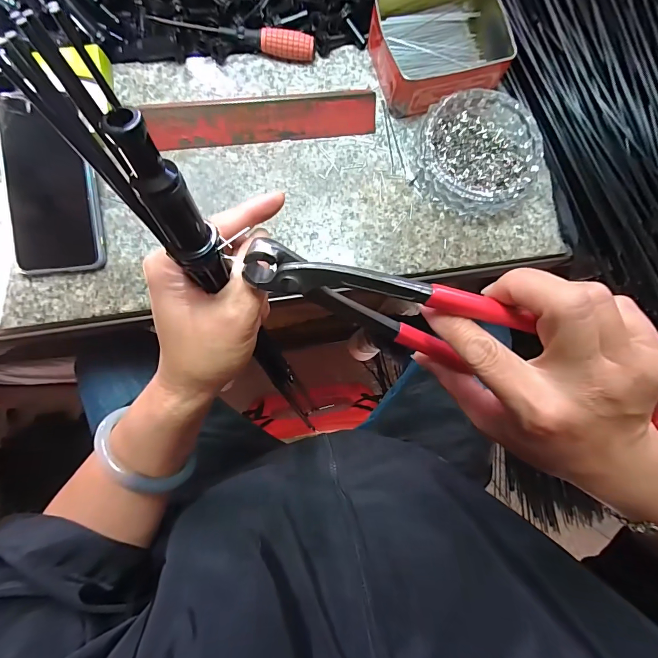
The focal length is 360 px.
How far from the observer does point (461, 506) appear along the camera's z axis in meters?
0.295

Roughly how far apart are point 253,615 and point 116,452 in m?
0.126

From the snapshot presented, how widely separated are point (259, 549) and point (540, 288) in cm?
22.9

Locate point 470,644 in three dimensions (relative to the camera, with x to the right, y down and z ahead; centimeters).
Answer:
(7.6, 16.9, 19.2)

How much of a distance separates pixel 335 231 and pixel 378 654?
316 millimetres

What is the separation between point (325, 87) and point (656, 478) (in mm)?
425

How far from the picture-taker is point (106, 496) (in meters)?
0.238

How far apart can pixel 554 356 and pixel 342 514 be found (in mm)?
210

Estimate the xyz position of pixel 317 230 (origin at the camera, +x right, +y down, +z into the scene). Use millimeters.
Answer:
(-12, -98, 356)

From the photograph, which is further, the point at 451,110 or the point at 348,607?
the point at 451,110

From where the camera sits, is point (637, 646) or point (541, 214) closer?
point (637, 646)

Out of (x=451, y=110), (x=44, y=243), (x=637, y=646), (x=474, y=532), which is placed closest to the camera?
(x=637, y=646)

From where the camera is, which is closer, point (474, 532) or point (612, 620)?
point (612, 620)

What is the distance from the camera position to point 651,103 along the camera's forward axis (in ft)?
1.143

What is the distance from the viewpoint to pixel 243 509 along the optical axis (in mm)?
283

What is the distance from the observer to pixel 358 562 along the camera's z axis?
23.9cm

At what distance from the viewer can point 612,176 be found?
1.149 feet

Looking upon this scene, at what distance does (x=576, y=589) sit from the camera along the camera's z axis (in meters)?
0.226

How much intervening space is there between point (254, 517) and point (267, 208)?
0.722 ft

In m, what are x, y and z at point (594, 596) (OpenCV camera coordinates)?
(0.165, 0.166, 0.222)

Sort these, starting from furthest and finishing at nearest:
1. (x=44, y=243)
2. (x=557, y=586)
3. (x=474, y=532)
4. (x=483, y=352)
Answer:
(x=44, y=243)
(x=474, y=532)
(x=557, y=586)
(x=483, y=352)

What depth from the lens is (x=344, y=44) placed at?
38.7cm

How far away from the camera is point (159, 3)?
37.8 cm
